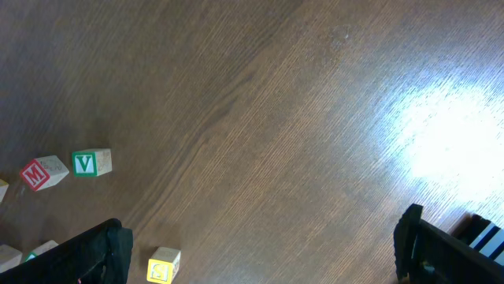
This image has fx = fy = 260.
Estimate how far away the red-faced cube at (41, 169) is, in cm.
30.7
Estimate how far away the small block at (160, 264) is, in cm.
32.1
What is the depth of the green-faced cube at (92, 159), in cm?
30.8
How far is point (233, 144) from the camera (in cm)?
31.8
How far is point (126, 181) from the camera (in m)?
0.33
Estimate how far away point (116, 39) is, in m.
0.32
